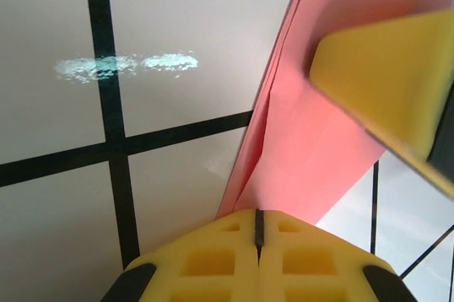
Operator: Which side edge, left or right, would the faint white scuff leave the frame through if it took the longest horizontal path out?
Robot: Right
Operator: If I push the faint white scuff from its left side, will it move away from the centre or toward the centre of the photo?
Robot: Toward the centre
